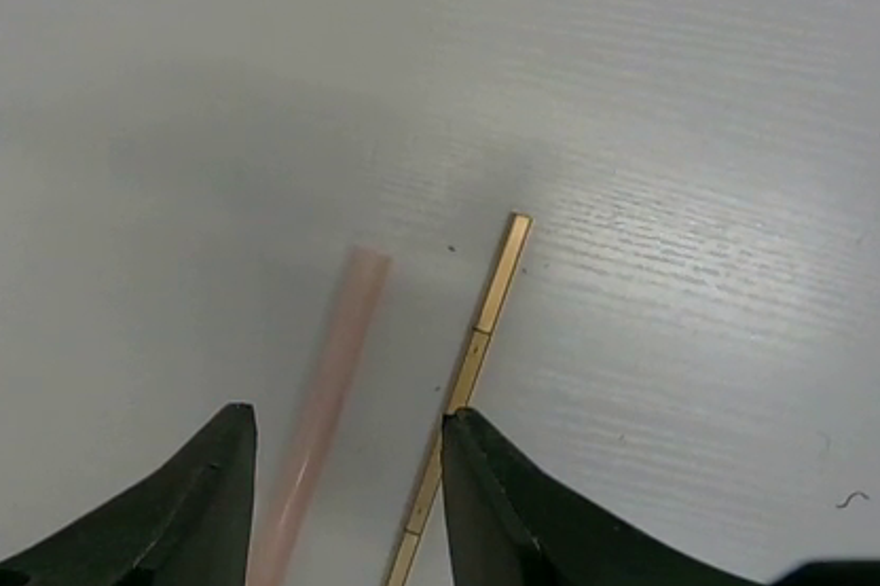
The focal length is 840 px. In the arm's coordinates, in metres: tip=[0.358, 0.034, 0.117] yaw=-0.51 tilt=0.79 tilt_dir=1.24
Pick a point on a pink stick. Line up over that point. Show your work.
Pink stick: pixel (362, 280)
Going straight down, the gripper lands at: (421, 334)
Offset right in the picture ≈ -0.020 m
Offset up in the picture ≈ 0.019 m
Picture right, in the arm's axes = (cos(yaw), sin(yaw)) = (cos(-0.51), sin(-0.51)) = (0.873, -0.488)
Picture up, in the arm's axes = (-sin(yaw), cos(yaw)) = (0.488, 0.873)
Move = offset right × picture right + offset up × picture up = -0.020 × (0.873, -0.488) + 0.019 × (0.488, 0.873) = (-0.008, 0.026) m
New position = tip + move = (0.358, 0.034) + (-0.008, 0.026) = (0.350, 0.060) m
Length of the move = √((-0.008)² + 0.026²) = 0.027 m
Lined up to begin with (within 0.02 m)? 0.027 ≥ 0.02, so no
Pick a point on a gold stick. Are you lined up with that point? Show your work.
Gold stick: pixel (519, 227)
Going straight down, the gripper lands at: (421, 334)
Offset right in the picture ≈ 0.032 m
Offset up in the picture ≈ 0.036 m
Picture right, in the arm's axes = (cos(yaw), sin(yaw)) = (cos(-0.51), sin(-0.51)) = (0.873, -0.488)
Picture up, in the arm's axes = (-sin(yaw), cos(yaw)) = (0.488, 0.873)
Move = offset right × picture right + offset up × picture up = 0.032 × (0.873, -0.488) + 0.036 × (0.488, 0.873) = (0.046, 0.016) m
New position = tip + move = (0.358, 0.034) + (0.046, 0.016) = (0.404, 0.050) m
Length of the move = √(0.046² + 0.016²) = 0.049 m
Lined up (within 0.02 m)? 0.049 ≥ 0.02, so no
